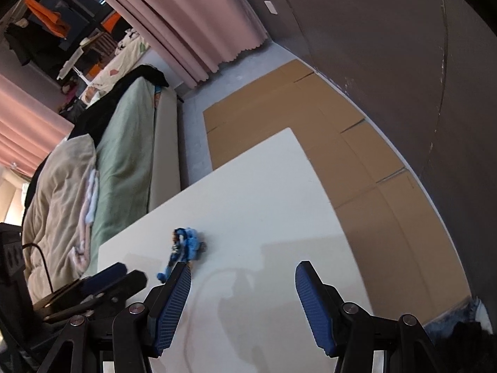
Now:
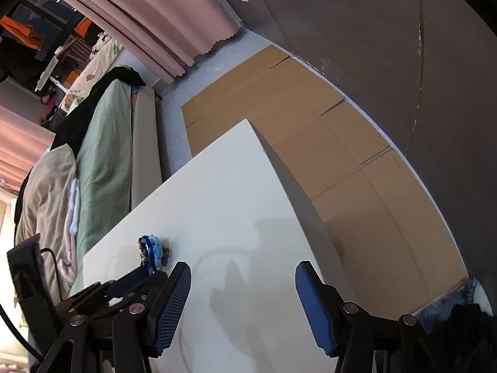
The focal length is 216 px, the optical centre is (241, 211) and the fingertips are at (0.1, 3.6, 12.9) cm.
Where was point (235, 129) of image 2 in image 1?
[277, 136]
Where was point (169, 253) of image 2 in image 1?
[204, 247]
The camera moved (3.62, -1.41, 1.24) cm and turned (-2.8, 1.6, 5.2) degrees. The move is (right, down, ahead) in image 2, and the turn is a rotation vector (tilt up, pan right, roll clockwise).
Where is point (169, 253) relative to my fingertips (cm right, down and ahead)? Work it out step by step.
Match in image 1: (204, 247)
Lens distortion: too large to triangulate
Estimated depth ~ 23.5 cm
Right of the camera ~ -8.2 cm
Down from the camera ~ 4.8 cm
From the fingertips = (right, down, depth) - fingertips = (-8.2, 4.8, 23.5) - (0.1, 3.6, 12.9) = (-8.3, 1.2, 10.6) cm
If I closed now, would that point be between the fingertips? no
